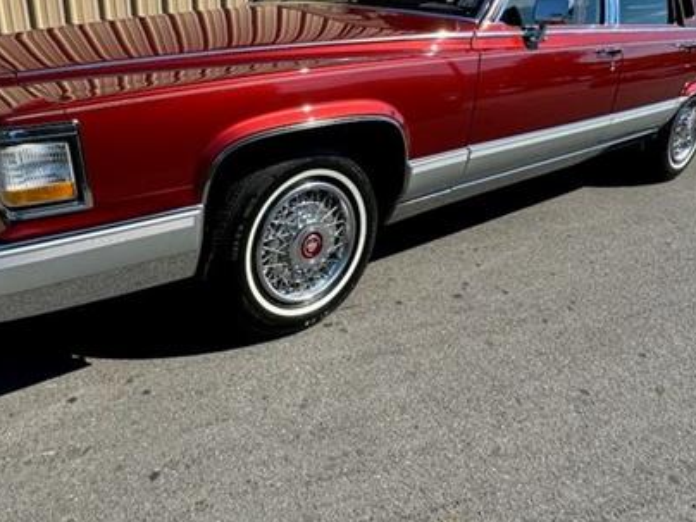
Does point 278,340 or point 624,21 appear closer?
point 278,340

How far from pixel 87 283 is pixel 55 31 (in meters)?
1.34

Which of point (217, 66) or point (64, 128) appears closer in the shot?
point (64, 128)

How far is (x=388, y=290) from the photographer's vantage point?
3.14 m

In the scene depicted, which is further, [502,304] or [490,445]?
[502,304]

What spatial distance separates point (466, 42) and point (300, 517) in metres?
2.08

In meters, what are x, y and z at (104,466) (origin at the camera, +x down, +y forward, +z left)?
(0.65, 2.00, 0.78)

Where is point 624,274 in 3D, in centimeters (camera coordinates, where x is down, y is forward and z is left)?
(7, 344, -147)

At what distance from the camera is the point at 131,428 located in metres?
2.17

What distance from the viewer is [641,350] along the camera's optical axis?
2759mm

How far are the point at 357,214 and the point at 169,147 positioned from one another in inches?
39.0

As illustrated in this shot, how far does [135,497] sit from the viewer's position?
1.90 metres

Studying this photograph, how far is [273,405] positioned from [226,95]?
3.67 ft

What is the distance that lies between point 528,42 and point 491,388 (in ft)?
5.48

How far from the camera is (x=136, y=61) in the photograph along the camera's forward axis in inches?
83.4

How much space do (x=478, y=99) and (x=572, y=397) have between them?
1.38m

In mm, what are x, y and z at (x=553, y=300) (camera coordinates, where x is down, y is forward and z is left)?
(190, 3137, -1000)

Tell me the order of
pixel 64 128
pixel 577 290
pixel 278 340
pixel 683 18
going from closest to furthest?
pixel 64 128 < pixel 278 340 < pixel 577 290 < pixel 683 18

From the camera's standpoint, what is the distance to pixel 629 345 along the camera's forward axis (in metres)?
2.79

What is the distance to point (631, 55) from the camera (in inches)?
149

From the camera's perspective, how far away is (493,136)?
123 inches

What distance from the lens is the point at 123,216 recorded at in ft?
6.73

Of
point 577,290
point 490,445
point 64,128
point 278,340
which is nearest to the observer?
point 64,128
